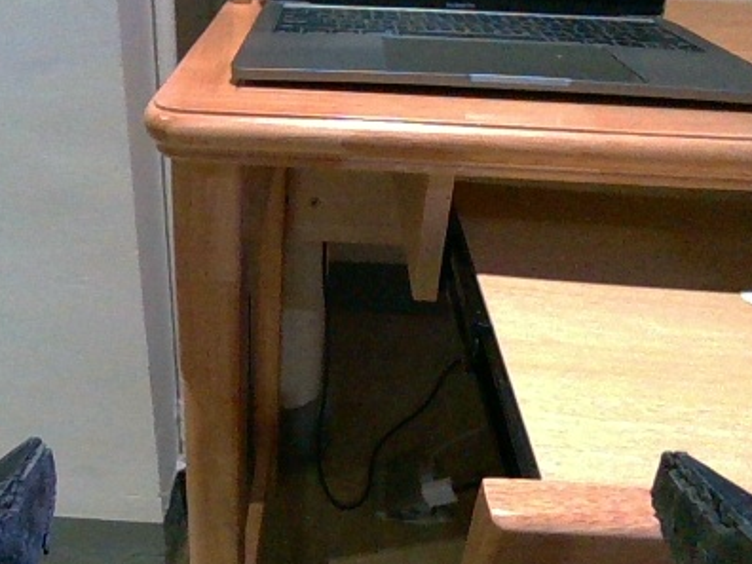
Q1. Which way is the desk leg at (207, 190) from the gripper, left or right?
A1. Easy: left.

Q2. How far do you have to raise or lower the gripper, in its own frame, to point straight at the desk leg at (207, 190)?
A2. You'd move 72 mm down.

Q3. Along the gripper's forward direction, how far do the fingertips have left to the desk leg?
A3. 295 mm along the approach axis.

